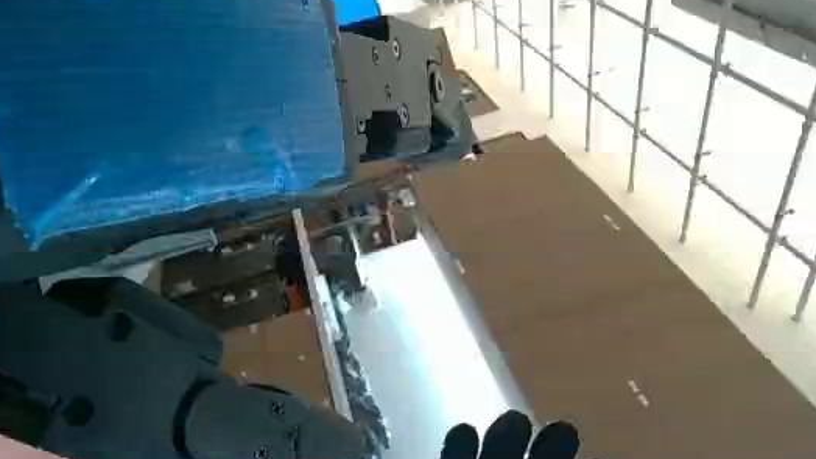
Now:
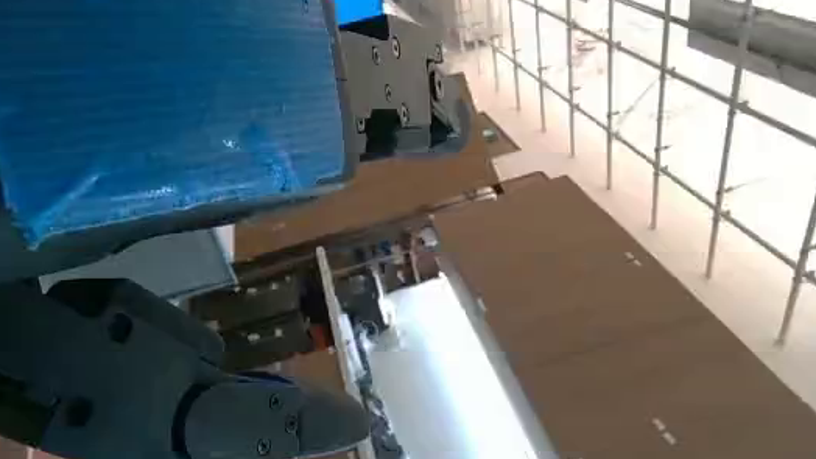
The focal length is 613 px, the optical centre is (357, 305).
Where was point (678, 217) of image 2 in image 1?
[655, 179]
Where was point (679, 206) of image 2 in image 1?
[657, 168]
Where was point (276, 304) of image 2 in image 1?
[252, 265]
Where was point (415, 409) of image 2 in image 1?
[392, 372]
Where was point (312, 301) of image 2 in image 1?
[288, 261]
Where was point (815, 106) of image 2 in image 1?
[797, 69]
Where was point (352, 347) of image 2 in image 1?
[329, 309]
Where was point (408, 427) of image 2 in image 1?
[385, 389]
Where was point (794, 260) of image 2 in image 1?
[768, 225]
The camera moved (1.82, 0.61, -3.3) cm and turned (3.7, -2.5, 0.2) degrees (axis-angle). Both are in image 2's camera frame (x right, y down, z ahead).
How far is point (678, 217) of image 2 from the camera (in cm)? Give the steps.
Same point in image 1: (655, 179)
Lens distortion: small
Corrected for the turn = (655, 179) rotated by (-3.7, 2.5, -0.2) degrees = (685, 216)
Parallax in x = 685 - 678 = 7 px, too small to triangulate
Depth ≈ 338.7 cm
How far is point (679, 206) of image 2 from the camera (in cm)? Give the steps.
Same point in image 1: (657, 168)
Lens distortion: small
Corrected for the turn = (657, 168) rotated by (-3.7, 2.5, -0.2) degrees = (686, 205)
Parallax in x = 686 - 679 = 7 px, too small to triangulate
Depth ≈ 336.0 cm
